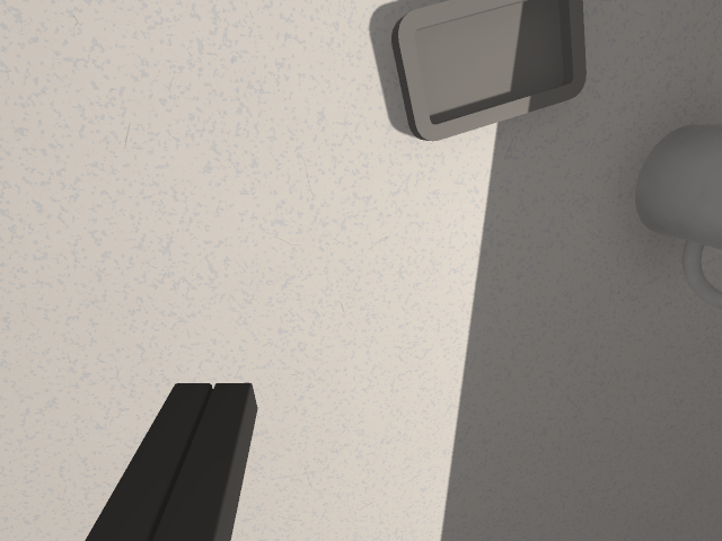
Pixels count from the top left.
1. Looking at this photo, what's the depth of point column 519, row 538?
approximately 35.1 cm
2. Which one is closer up, point column 634, row 285 or point column 82, row 442?
point column 82, row 442
3. Can you see whether the tray at column 486, row 61 or point column 675, row 500 is farther from the camera?
point column 675, row 500
4. how far between point column 346, row 301 and the tray at column 486, row 61
approximately 14.7 cm
5. Distance of point column 208, row 53 from the lens?
approximately 18.6 cm
6. how far is it point column 519, row 538 to point column 82, row 442
approximately 33.7 cm
